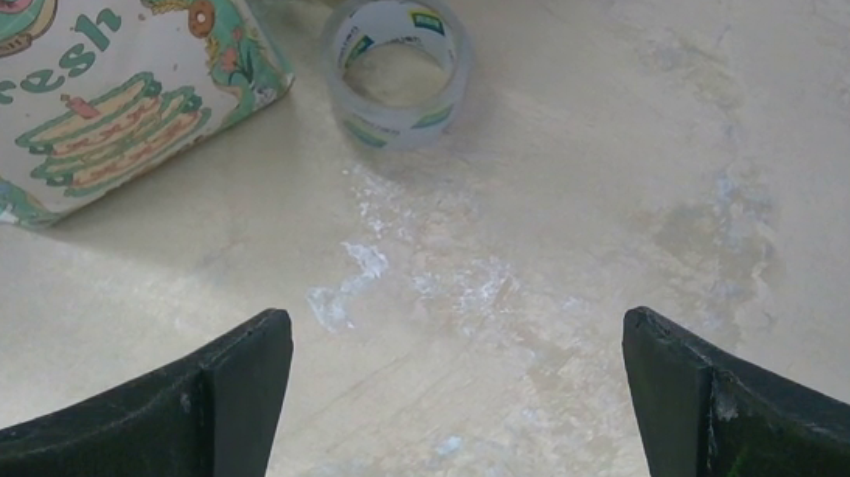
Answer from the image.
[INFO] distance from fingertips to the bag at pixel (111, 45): 21.9 cm
